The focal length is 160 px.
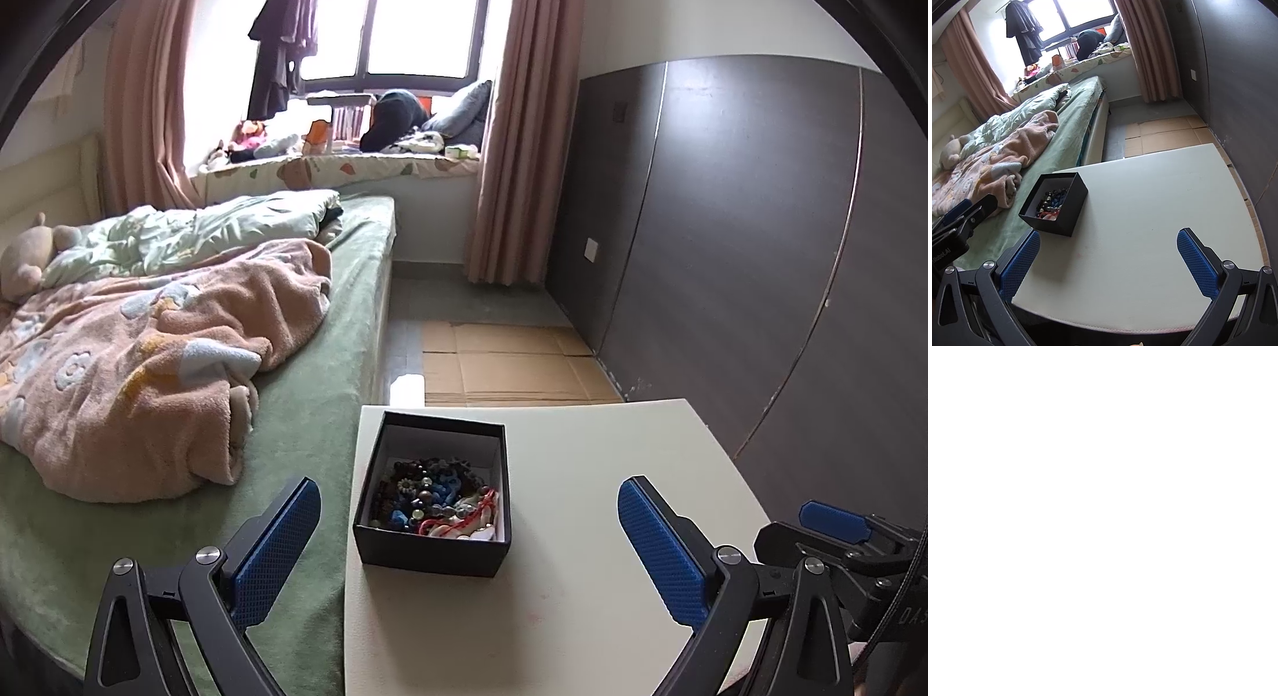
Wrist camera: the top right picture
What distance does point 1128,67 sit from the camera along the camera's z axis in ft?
4.67

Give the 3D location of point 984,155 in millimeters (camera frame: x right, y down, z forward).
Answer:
(-546, -86, 594)

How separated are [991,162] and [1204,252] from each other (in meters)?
0.66

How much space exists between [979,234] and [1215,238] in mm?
595

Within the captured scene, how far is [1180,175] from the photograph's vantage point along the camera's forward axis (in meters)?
0.30

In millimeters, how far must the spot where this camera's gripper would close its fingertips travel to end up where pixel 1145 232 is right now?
148

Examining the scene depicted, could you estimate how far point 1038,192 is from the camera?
0.35 meters

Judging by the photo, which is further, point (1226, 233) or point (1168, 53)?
point (1168, 53)

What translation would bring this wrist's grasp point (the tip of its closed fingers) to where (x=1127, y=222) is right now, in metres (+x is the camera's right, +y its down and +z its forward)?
(0.035, 0.040, 0.149)

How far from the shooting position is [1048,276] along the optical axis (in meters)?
0.24

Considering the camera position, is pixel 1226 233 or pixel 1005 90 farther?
pixel 1005 90

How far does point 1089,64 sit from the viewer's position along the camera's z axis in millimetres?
1424

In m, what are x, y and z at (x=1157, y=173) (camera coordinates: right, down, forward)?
(0.109, 0.000, 0.330)

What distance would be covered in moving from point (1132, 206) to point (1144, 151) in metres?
0.85

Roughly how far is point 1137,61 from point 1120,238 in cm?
152.0

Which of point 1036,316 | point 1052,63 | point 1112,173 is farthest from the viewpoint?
point 1052,63

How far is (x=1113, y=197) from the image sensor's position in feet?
1.06

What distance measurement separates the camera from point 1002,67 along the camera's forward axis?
1.55m

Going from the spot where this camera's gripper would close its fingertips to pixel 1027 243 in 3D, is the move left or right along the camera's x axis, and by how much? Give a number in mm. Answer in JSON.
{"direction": "left", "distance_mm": 53}

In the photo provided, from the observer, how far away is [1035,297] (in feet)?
0.68

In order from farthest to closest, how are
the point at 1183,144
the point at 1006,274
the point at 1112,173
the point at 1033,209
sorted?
the point at 1183,144 → the point at 1112,173 → the point at 1033,209 → the point at 1006,274

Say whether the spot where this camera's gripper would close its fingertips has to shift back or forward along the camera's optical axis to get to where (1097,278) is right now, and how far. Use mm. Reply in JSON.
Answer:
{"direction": "forward", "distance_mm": 88}

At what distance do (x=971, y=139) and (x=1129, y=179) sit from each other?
1.53 meters

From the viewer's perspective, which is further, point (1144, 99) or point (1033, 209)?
point (1144, 99)

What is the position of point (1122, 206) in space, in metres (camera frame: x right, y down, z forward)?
(0.033, 0.062, 0.303)

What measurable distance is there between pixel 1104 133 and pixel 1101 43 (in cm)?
140.1

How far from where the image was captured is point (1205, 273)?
6.1 centimetres
